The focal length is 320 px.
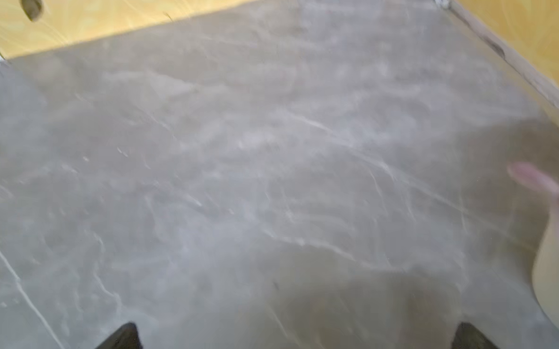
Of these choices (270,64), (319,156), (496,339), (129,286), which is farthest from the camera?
(270,64)

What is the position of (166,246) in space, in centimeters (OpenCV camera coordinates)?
(-7.1, 4.2, 20.4)

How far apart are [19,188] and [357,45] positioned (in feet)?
1.049

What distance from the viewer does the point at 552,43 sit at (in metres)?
0.282

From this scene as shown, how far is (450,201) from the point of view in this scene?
19.2cm

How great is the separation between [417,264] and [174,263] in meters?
0.140

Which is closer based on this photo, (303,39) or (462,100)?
(462,100)

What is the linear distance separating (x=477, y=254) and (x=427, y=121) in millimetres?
99

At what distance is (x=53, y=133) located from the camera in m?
0.299

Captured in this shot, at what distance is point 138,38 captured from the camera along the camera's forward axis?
401mm

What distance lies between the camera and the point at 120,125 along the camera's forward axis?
0.948 ft

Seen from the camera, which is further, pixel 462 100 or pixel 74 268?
pixel 462 100

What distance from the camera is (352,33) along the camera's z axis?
0.326 meters

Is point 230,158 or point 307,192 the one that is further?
point 230,158

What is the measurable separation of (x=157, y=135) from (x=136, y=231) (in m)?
0.089

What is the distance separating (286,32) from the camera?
34.7 centimetres

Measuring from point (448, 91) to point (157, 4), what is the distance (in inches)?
14.41

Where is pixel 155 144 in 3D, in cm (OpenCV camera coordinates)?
(-10.4, -2.4, 26.7)

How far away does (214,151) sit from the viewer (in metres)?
0.250

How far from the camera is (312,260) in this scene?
184 millimetres

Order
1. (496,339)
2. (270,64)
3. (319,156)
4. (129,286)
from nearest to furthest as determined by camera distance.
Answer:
(496,339)
(129,286)
(319,156)
(270,64)

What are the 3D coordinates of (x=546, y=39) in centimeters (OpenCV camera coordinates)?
(24.8, -11.7, 28.7)

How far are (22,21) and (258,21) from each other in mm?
303
